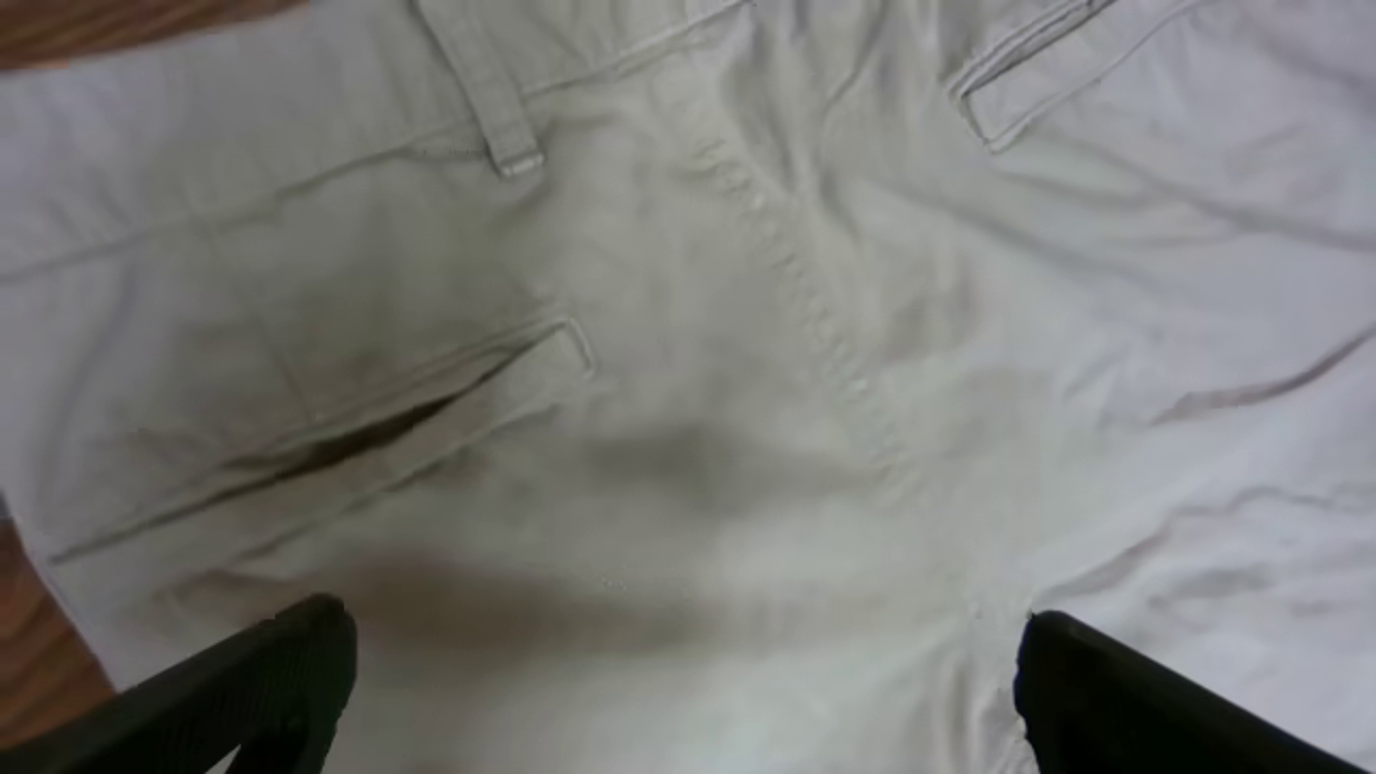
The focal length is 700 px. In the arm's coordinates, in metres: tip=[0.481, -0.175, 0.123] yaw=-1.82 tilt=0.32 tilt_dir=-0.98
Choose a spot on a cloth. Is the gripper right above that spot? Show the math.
Cloth: pixel (800, 375)
Going straight down, the gripper lands at: (599, 410)
Offset right in the image: about 0.065 m
Offset up in the image: about 0.009 m
Image right, in the arm's axes = (cos(yaw), sin(yaw)) = (cos(-1.82), sin(-1.82)) = (-0.247, -0.969)
Image up, in the arm's axes = (-sin(yaw), cos(yaw)) = (0.969, -0.247)
Move = offset right * image right + offset up * image up = 0.065 * (-0.247, -0.969) + 0.009 * (0.969, -0.247) = (-0.007, -0.065) m
Goal = tip + move = (0.481, -0.175) + (-0.007, -0.065) = (0.474, -0.240) m
Length of the move = sqrt((-0.007)^2 + (-0.065)^2) = 0.065 m
Lined up (within 0.02 m)? 0.065 >= 0.02, so no
